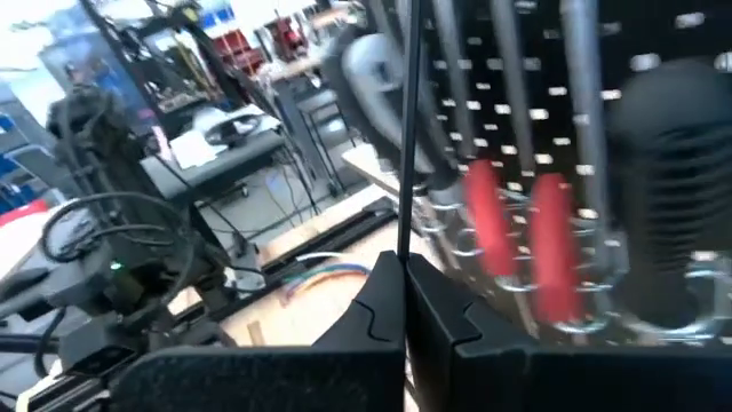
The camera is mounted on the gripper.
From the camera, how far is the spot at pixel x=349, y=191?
2.832 m

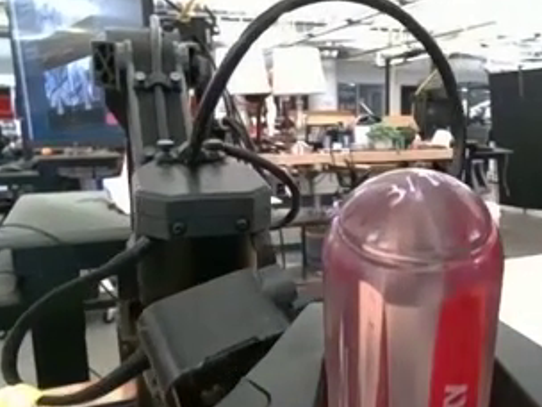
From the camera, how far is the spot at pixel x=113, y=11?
0.931 m

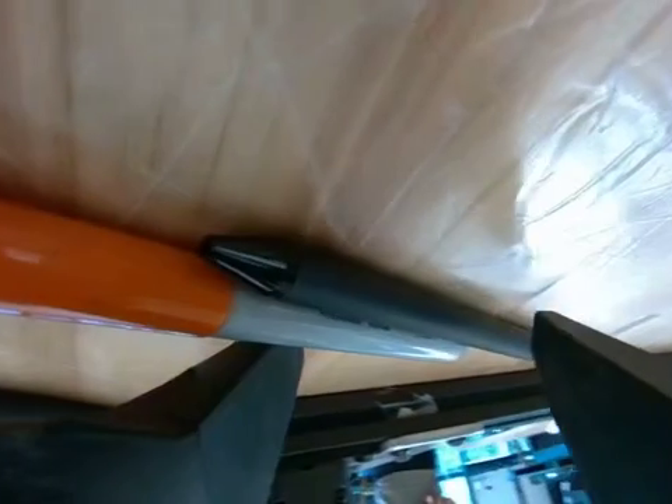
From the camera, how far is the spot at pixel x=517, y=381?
0.211 m

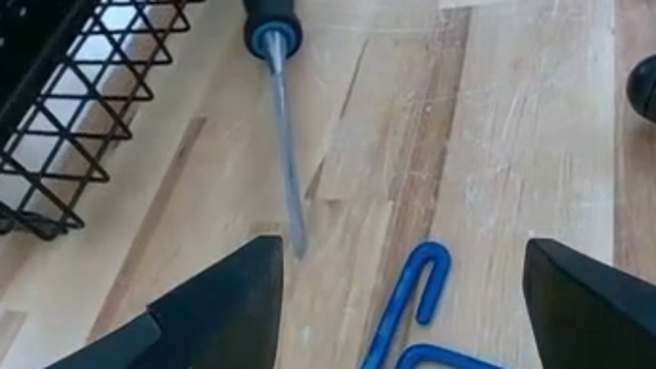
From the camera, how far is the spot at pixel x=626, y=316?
0.073 m

